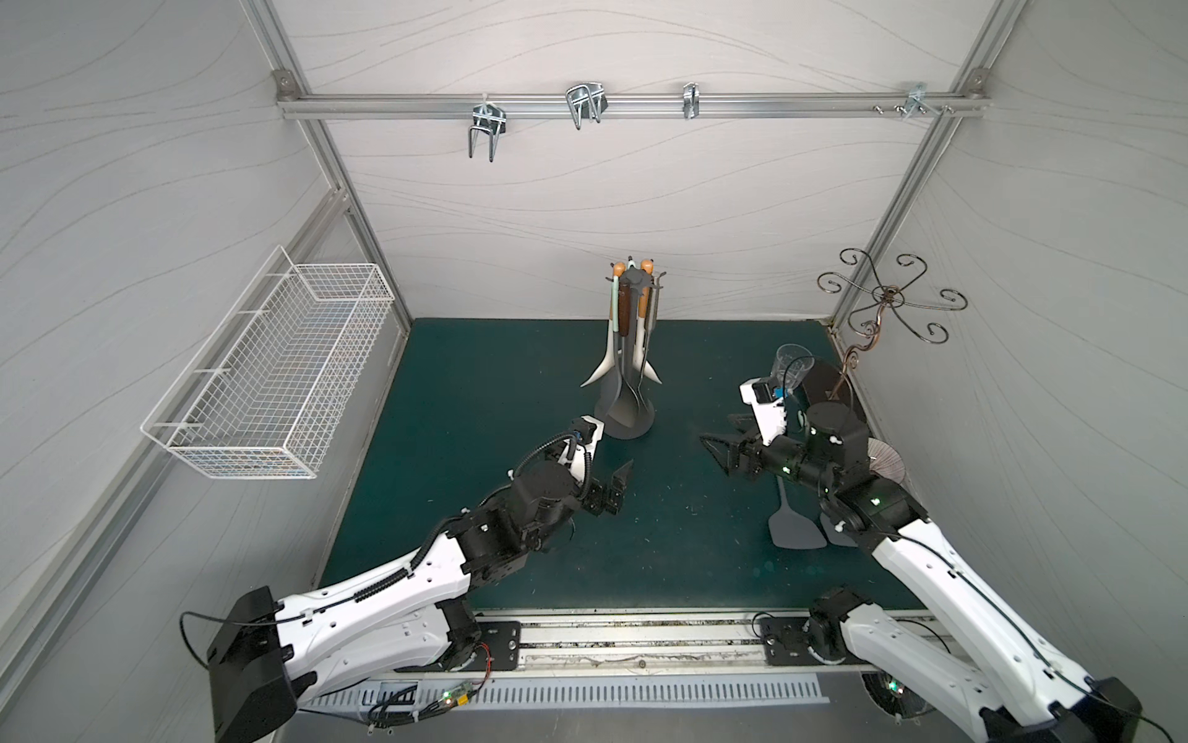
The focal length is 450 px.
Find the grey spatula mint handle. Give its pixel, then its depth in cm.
(789, 530), 85.2 cm
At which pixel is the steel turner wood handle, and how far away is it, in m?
(629, 280), 0.737 m
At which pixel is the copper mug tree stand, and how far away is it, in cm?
(872, 312), 86.3 cm
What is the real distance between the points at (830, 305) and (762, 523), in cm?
67.3
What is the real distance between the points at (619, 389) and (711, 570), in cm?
37.5
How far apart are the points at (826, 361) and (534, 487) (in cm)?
77.7
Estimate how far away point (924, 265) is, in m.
0.874
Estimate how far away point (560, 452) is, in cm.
69.2
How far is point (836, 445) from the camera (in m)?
0.540
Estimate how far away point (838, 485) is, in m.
0.560
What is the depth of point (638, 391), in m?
0.966
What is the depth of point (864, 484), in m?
0.561
